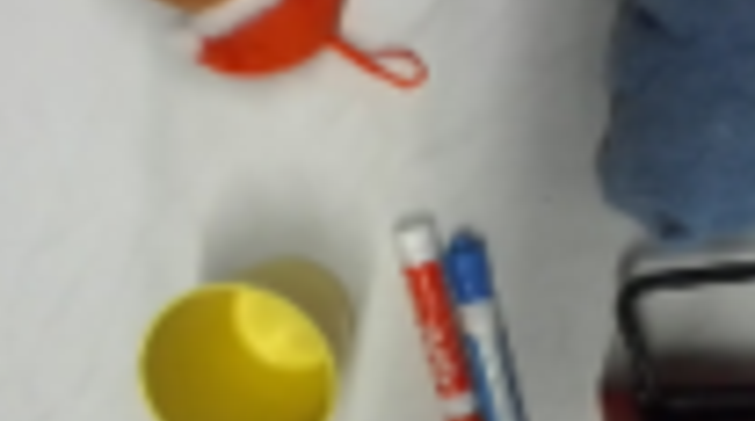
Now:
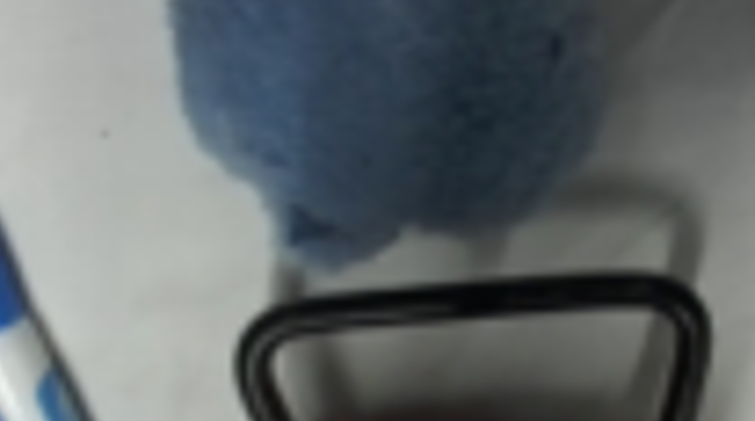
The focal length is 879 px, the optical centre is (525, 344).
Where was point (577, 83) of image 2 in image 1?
out of view
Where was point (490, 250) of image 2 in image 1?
[729, 258]
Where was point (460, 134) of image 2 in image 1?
[747, 185]
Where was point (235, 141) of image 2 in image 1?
[643, 192]
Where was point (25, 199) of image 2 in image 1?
[502, 232]
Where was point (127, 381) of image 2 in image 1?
[530, 332]
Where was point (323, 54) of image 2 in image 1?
[692, 152]
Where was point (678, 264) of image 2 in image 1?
out of view
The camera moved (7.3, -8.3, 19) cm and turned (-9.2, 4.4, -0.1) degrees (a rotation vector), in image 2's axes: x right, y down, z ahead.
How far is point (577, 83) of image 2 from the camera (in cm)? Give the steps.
Same point in image 1: out of view, so can't triangulate
Estimated depth ~ 15.9 cm
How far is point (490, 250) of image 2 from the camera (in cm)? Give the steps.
Same point in image 1: (729, 258)
Lens distortion: small
Corrected for the turn = (729, 258) rotated by (9.2, -4.4, 0.1) degrees = (664, 115)
Disparity in x = 664 - 490 = 174 px
Pixels from centre = 664 - 525 = 139 px
Depth = (focal length * move right - pixels from centre * move ahead) / disparity = (879 * 7.3 - 139 * 19) / 174 = (6416.7 - 2641) / 174 = 3775.7 / 174 = 21.7 cm
